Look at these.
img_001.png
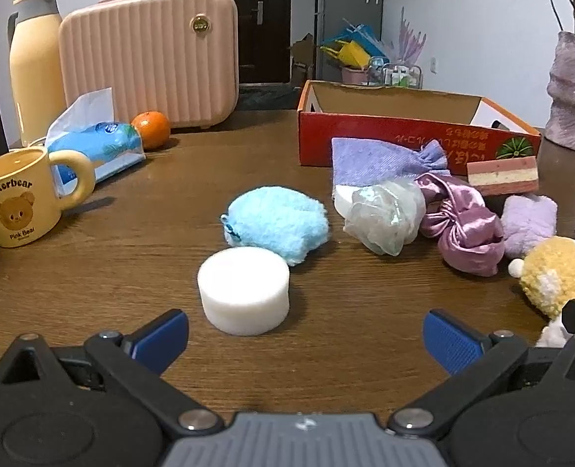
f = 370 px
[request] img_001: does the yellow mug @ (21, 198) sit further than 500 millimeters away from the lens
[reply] No
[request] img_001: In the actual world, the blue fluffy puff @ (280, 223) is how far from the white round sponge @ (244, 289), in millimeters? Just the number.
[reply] 76
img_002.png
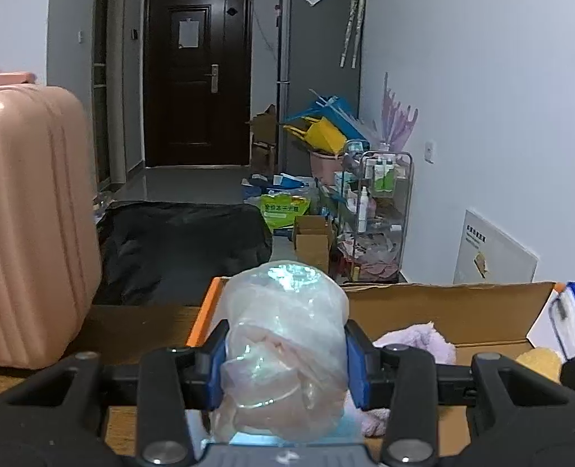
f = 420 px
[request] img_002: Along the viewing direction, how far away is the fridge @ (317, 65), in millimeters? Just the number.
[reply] 2676
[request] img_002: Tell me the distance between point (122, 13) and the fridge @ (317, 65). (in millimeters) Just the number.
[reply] 2054
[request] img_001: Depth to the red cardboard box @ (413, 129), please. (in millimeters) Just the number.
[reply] 412
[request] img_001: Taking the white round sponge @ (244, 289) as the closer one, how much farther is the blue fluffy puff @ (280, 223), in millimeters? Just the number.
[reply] 60
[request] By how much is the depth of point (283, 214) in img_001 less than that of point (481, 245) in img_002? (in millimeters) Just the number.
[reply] 969
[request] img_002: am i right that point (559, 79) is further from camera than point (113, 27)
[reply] No
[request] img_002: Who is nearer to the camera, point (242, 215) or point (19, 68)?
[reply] point (242, 215)
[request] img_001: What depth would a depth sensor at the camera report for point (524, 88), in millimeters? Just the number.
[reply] 1013
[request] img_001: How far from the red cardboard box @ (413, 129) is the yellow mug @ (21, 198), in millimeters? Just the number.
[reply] 441
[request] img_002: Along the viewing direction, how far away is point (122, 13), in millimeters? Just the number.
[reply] 3305
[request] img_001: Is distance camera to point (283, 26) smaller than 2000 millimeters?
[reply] No
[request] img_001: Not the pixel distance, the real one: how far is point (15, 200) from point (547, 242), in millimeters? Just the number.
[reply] 470
